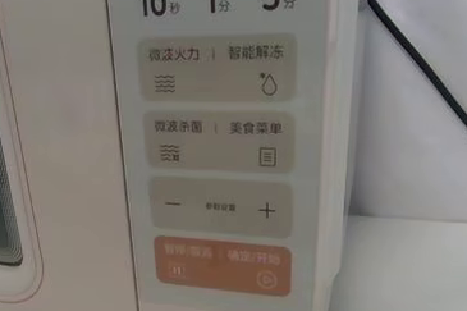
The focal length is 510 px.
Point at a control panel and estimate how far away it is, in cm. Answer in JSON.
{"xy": [220, 150], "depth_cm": 18.7}
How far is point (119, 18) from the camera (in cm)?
17.9
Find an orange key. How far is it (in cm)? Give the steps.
Pixel: (220, 266)
Edge pixels: (155, 258), (291, 272)
Size in the image = sqrt((291 - 155)^2 + (272 - 258)^2) = 137 px
Physical size: about 5.7 cm
Depth = focal length * physical size / size in the image = 510 * 5.7 / 137 = 21.2 cm
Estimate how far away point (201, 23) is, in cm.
17.1
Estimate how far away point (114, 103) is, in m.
0.193
